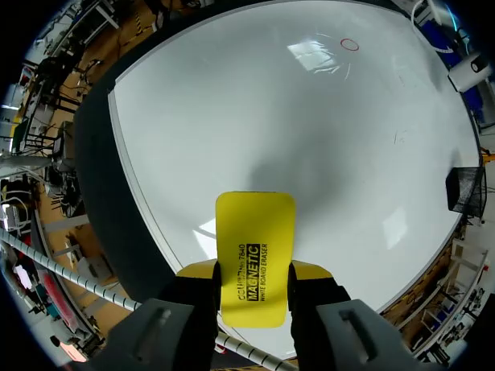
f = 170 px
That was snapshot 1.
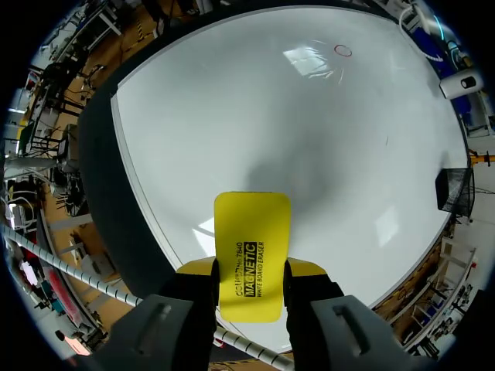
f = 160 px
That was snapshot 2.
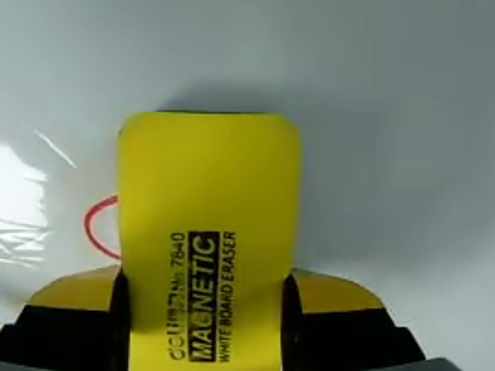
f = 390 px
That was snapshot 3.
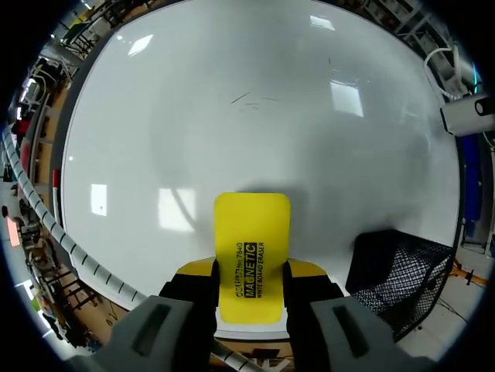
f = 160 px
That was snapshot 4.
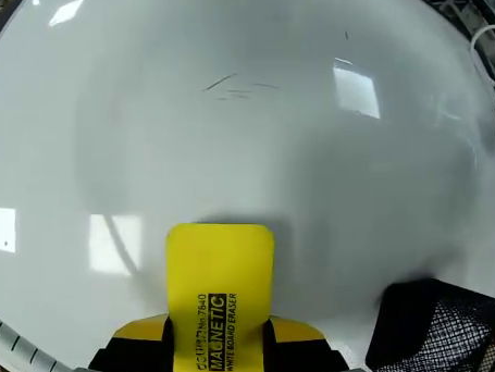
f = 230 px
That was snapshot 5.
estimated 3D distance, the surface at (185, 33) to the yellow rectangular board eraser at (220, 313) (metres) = 0.182
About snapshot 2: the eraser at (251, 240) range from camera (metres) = 0.092
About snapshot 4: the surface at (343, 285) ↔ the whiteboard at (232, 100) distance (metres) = 0.228
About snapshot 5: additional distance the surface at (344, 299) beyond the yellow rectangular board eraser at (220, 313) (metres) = 0.042
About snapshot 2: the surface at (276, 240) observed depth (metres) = 0.092
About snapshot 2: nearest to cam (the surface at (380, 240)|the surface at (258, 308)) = surface at (258, 308)
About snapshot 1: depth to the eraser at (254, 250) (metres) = 0.092
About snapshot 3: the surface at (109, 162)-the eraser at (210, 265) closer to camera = eraser at (210, 265)
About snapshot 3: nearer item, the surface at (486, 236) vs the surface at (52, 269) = surface at (52, 269)
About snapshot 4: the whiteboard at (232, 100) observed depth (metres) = 0.138
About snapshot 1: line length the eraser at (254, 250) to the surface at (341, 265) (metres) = 0.152
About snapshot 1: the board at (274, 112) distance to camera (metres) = 0.172
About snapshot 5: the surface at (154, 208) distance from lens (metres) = 0.123
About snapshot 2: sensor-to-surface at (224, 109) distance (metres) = 0.173
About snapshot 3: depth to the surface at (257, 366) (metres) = 0.107
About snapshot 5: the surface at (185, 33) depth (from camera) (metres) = 0.141
